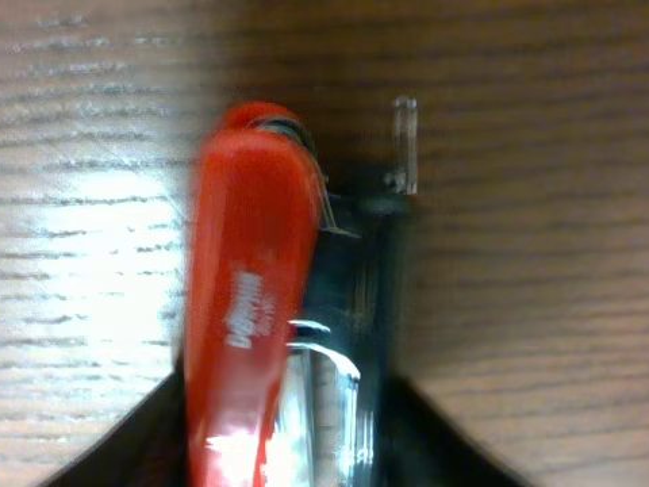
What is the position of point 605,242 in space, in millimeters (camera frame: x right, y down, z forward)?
(52, 0, 86)

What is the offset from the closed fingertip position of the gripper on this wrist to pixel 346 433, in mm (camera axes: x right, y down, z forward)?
(14, 4, -6)

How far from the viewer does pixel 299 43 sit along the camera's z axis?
2.61 inches

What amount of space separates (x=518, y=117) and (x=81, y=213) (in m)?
0.077

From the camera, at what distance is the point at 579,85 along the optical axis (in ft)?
0.239

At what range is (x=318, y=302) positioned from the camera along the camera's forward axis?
7.5 cm

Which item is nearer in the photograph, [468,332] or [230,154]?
[230,154]

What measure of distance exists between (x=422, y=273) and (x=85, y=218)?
0.209 feet

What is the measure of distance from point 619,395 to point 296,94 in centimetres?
9.8

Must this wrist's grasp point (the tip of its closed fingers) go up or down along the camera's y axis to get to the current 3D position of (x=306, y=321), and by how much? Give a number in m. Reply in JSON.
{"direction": "up", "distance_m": 0.021}

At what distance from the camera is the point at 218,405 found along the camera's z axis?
70mm

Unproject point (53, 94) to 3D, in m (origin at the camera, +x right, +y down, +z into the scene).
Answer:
(-0.044, -0.024, 0.066)

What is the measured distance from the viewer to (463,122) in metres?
0.074

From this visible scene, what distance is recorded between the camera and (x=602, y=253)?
0.087 m

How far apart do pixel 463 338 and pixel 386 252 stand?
0.095ft

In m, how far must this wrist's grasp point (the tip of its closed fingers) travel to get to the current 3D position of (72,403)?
0.049

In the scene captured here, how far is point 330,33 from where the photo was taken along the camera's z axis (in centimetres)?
6.6

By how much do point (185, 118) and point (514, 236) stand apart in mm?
62

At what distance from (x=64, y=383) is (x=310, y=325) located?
0.198 feet

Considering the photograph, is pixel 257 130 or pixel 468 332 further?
pixel 468 332

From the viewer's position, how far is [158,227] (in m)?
0.078

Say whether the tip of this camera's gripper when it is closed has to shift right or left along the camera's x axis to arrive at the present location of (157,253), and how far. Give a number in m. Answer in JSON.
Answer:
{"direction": "left", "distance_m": 0.022}

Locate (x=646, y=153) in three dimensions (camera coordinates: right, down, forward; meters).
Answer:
(0.054, -0.015, 0.079)

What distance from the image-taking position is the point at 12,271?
0.079 metres

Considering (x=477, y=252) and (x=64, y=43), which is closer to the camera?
(x=64, y=43)
